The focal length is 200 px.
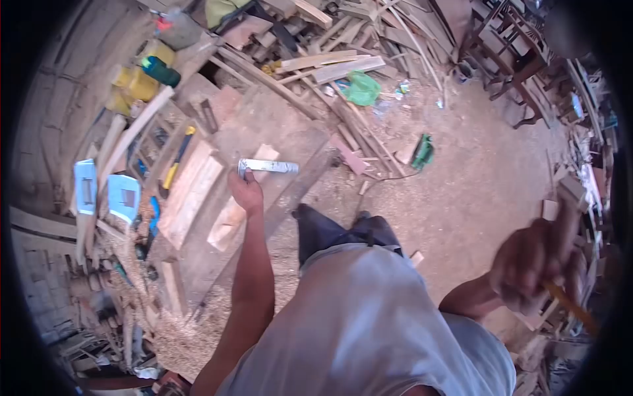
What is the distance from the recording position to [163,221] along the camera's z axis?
64.4 cm

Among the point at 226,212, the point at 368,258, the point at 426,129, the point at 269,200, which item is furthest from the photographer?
the point at 426,129

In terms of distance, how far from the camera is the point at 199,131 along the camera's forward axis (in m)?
0.682

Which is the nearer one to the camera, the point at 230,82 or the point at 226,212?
the point at 226,212

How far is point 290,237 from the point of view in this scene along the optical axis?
1.496m

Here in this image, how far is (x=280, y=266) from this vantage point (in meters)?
1.482

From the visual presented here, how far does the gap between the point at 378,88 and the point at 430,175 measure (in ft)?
2.511

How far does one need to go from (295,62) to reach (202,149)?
0.754m

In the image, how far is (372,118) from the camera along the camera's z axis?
120.2 centimetres

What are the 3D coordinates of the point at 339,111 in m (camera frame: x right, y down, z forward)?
(0.123, -0.532, 1.141)

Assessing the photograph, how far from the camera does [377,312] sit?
24.4 cm

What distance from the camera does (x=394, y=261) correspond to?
415 mm

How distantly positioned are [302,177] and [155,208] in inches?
29.54

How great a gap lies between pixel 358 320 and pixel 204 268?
74.2 cm

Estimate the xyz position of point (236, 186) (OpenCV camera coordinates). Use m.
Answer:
(-0.231, -0.036, 0.533)

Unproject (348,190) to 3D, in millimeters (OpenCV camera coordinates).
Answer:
(214, -64, 1456)

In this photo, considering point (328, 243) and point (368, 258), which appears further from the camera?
point (328, 243)

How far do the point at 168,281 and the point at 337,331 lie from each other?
88.4cm

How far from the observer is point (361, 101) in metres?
1.125

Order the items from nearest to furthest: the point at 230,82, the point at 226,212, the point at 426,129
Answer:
the point at 226,212, the point at 230,82, the point at 426,129

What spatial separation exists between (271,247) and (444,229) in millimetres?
1359

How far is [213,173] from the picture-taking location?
2.051ft
